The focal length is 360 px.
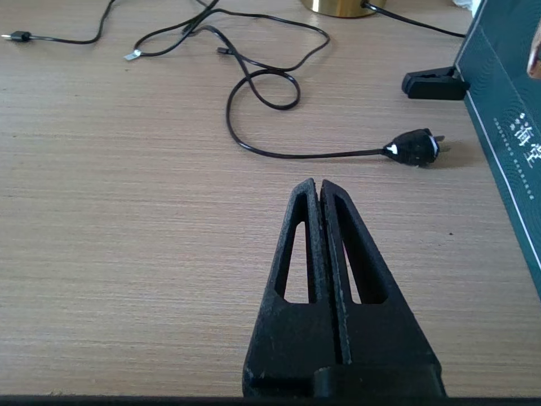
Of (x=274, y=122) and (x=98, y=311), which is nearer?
(x=98, y=311)

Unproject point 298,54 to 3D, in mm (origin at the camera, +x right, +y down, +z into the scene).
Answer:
(36, -183, 446)

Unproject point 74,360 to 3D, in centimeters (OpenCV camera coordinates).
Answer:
(-12.8, 10.3, 24.1)

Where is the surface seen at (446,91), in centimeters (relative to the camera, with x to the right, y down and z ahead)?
(19.8, -12.5, 39.5)

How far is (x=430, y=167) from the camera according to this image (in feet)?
1.122

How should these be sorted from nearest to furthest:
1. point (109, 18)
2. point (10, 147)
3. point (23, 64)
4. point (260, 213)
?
point (260, 213), point (10, 147), point (23, 64), point (109, 18)

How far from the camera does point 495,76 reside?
1.102 feet

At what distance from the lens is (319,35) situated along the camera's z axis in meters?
0.470

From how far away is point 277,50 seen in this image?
450 mm

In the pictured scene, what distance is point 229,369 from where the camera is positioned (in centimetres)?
23.6

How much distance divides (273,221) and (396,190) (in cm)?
11.8

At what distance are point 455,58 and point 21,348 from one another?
52.4 cm

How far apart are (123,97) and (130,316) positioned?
24.3cm

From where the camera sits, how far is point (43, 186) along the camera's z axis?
32.4 cm

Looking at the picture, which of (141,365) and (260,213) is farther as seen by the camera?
(260,213)

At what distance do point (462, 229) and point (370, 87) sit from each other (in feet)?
0.642

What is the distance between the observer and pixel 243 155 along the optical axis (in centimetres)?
34.7

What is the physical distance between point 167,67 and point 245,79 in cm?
9.6

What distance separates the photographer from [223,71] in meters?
0.422

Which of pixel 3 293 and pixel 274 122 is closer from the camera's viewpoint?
pixel 3 293

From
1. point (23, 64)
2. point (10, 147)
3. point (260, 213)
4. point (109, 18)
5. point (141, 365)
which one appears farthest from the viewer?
point (109, 18)

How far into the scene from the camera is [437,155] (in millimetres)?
338

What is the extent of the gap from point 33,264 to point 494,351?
1.122 feet
